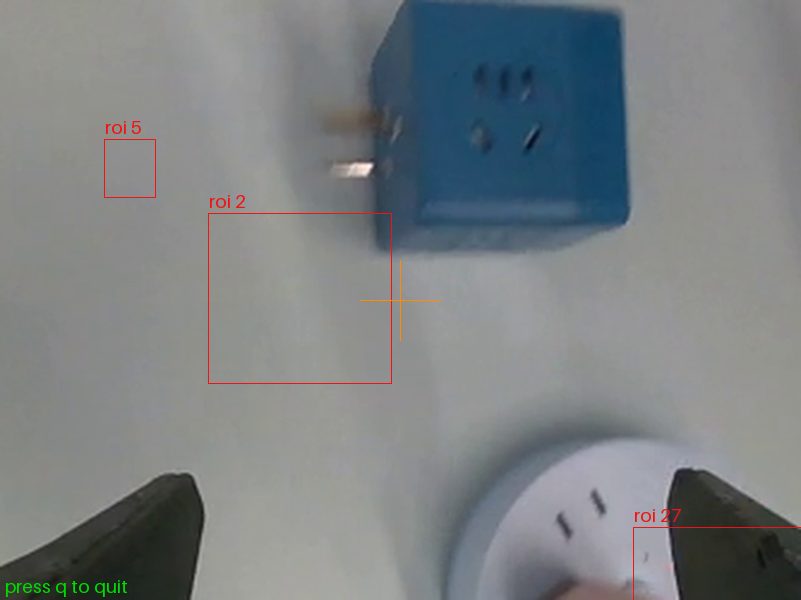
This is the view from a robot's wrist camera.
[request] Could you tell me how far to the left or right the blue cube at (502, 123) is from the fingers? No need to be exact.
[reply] Right by 2cm.
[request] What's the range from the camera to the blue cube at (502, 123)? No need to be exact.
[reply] 24cm.
